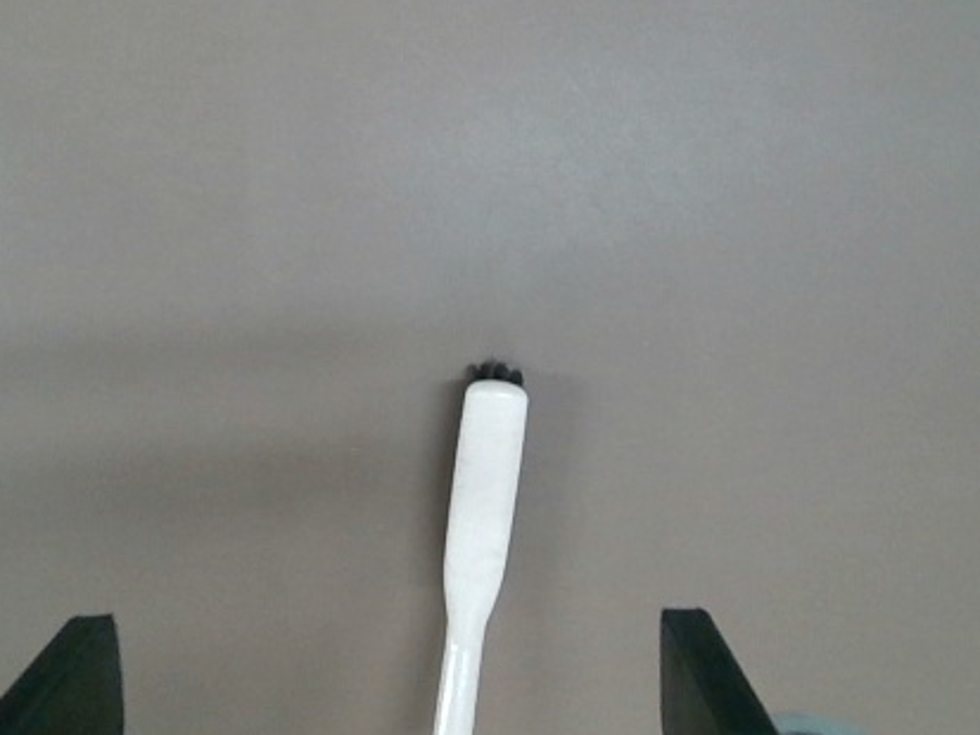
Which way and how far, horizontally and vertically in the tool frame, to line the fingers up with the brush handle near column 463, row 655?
21 mm to the right, then 207 mm down.
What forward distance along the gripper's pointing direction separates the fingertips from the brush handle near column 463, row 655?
Approximately 375 mm.
